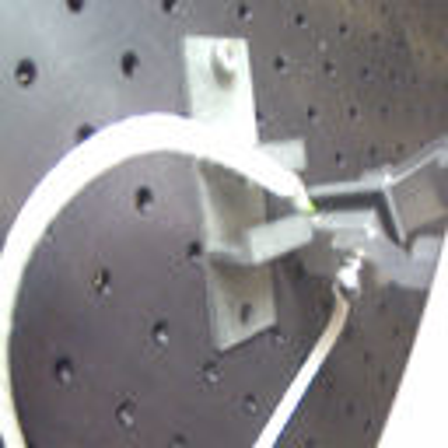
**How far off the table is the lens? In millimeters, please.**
It's 109 millimeters up.

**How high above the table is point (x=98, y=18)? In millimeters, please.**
It's 0 millimeters up.

